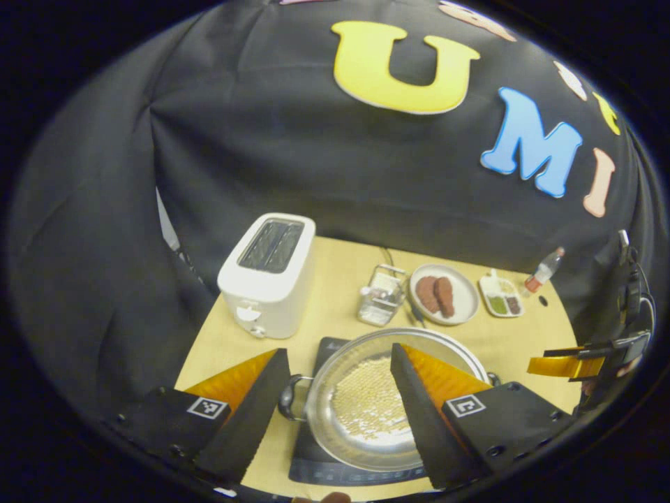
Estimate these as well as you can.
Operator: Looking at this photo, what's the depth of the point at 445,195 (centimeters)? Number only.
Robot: 53.4
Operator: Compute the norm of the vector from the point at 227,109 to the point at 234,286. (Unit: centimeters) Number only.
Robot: 50.1
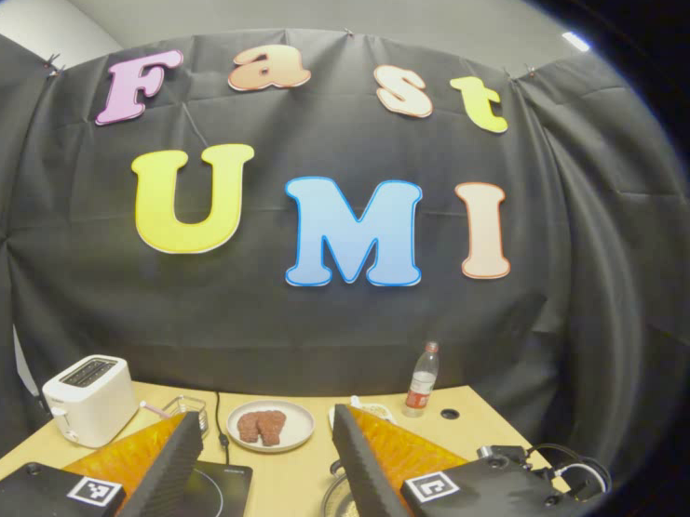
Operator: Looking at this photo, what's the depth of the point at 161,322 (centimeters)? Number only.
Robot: 68.5
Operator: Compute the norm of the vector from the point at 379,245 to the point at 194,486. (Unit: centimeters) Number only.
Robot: 73.8
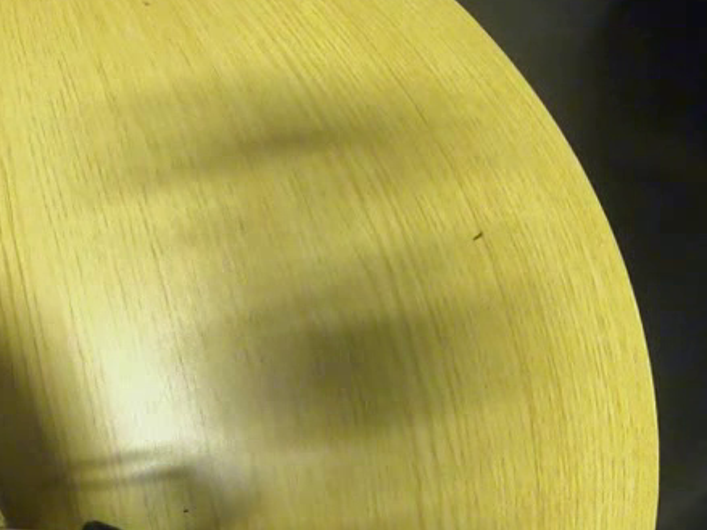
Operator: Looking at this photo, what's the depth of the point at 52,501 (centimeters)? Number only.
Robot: 12.3
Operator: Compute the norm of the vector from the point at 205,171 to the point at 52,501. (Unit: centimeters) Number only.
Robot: 13.4
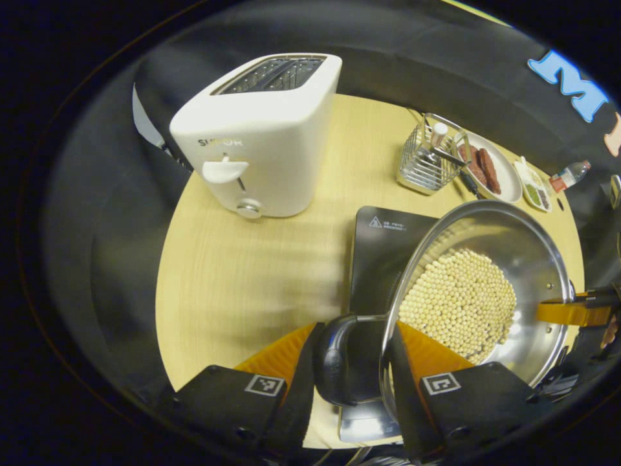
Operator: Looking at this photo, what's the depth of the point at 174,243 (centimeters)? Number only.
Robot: 25.2
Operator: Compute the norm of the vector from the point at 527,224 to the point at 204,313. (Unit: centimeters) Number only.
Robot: 41.6
